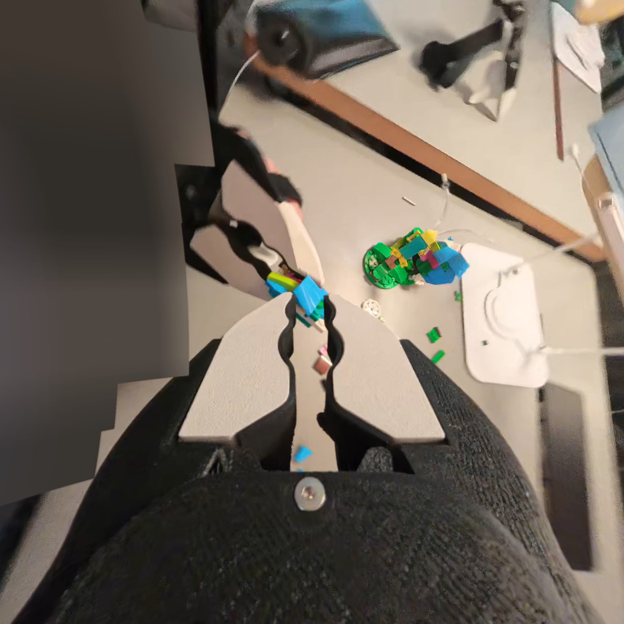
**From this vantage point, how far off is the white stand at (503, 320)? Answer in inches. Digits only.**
16.4

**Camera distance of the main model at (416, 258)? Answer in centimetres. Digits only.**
33.0

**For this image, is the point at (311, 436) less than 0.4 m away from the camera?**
Yes.

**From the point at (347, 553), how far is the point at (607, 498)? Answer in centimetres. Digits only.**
65.4

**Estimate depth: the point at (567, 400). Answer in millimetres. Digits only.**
440

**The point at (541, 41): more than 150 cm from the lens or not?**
No.

